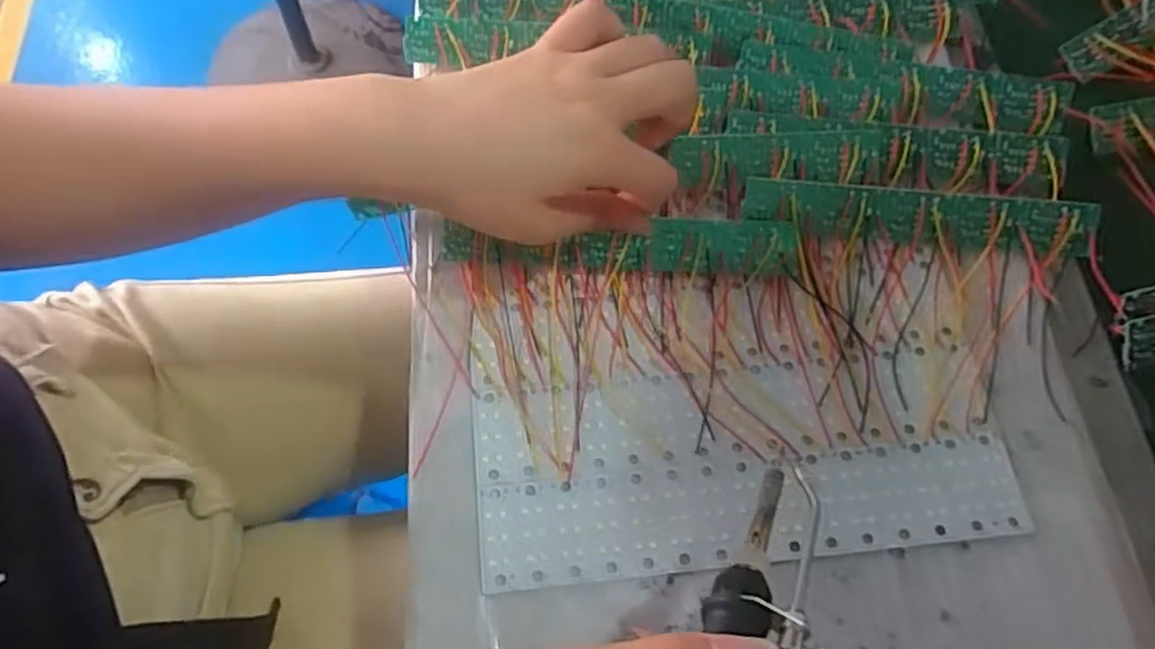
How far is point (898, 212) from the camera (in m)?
0.379
